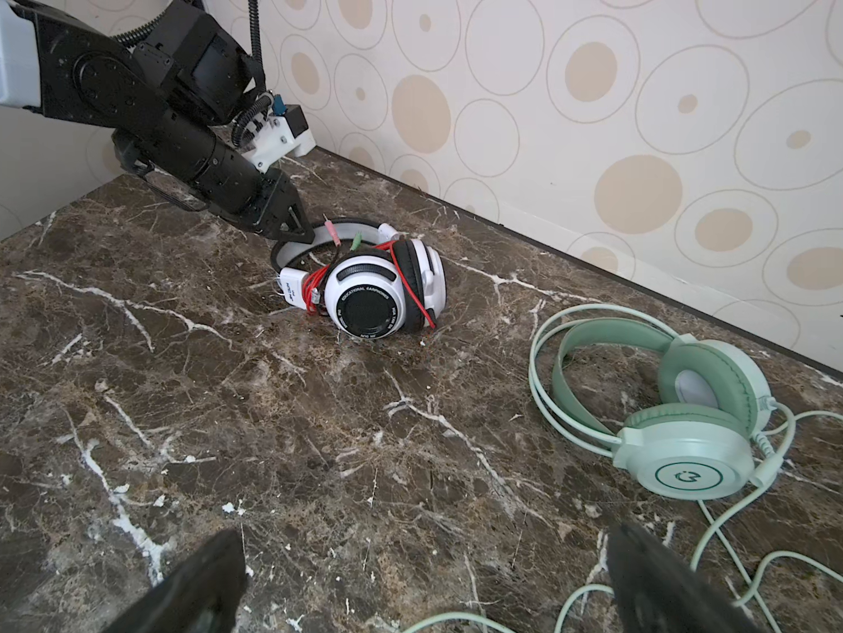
Q: Using clock directions with 12 straight ahead, is the mint-green headset nearer 3 o'clock or 9 o'clock for someone in front of the camera facing it?
A: 9 o'clock.
Q: Suppose someone nudged the mint-green headset closer to the gripper. In the camera's view, would it shift right or left?
A: Left.
Q: Suppose a pointer is wrongly resting on the earcup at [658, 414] instead of the white headphones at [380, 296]. To fix it, should it slide right or left in the picture?
A: Left.
Q: Wedging a spacer between the earcup and the white headphones, should it be placed just left or right of the white headphones in the image?
A: Right.
